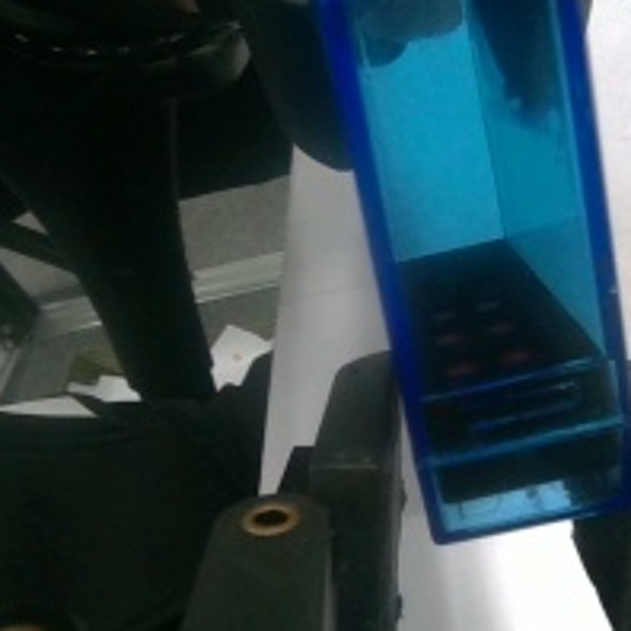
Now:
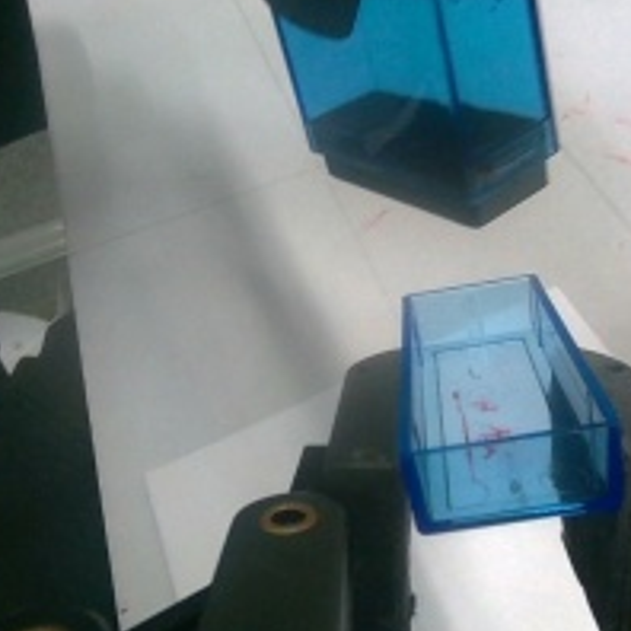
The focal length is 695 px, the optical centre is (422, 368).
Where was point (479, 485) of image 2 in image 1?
moved
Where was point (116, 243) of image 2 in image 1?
[323, 297]
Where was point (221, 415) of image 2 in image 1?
hidden
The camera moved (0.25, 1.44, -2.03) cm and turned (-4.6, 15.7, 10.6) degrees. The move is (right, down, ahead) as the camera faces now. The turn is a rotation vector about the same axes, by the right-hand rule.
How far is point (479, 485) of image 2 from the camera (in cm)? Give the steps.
Match in image 1: it moved, so can't triangulate
Depth ≈ 7.7 cm
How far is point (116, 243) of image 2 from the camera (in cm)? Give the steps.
Match in image 1: (323, 297)
Lens distortion: small
Corrected for the turn = (323, 297) rotated by (4.6, -15.7, -10.6) degrees = (96, 272)
Shift in y = 272 - 243 = 29 px
Pixels from centre = 272 - 368 = -96 px
Depth = (focal length * move down - pixels from centre * move ahead) / shift = (695 * 1.44 - (-96) * (-2.03)) / 29 = (1000.8 - 194.88) / 29 = 805.92 / 29 = 27.8 cm
